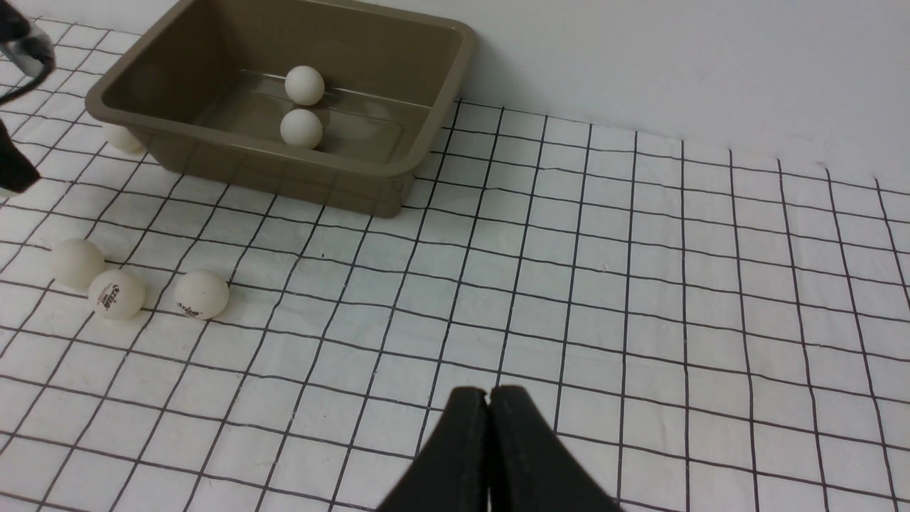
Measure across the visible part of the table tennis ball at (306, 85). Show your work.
Actual span ≈ 4.0 cm
Endpoints: (285, 85), (324, 85)
Span in the image = 324 - 285 = 39 px
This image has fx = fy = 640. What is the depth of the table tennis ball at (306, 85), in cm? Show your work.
Distance = focal length × actual span / span in the image = 640 × 4.0 / 39 = 65.6 cm
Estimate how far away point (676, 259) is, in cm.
57.8
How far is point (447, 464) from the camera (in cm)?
8.7
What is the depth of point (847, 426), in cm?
48.3
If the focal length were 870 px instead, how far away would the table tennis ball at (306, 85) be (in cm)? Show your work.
Distance = focal length × actual span / span in the image = 870 × 4.0 / 39 = 89.2 cm
